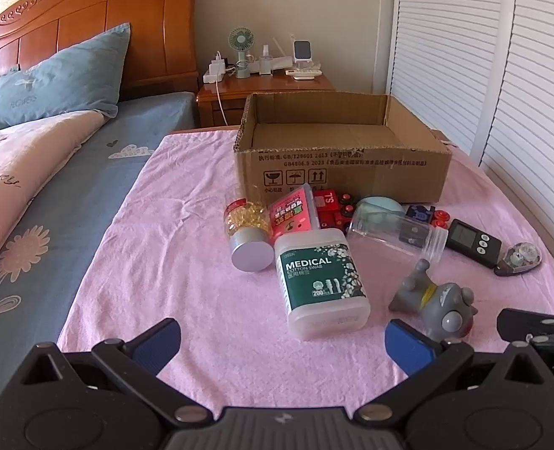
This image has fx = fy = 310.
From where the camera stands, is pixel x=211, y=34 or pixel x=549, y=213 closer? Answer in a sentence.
It looks like pixel x=549, y=213 is nearer.

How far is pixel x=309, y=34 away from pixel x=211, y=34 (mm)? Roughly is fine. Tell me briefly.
421 millimeters

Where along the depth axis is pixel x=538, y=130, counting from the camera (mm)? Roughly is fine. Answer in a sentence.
It's about 456 millimeters away.

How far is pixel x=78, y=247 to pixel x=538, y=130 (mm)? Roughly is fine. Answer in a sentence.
The distance is about 903 millimeters.

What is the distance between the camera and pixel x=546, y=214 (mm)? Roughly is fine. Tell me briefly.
Roughly 461 millimeters from the viewpoint.

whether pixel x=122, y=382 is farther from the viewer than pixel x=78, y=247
no

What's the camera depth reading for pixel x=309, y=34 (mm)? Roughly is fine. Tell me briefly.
About 1200 millimeters from the camera.

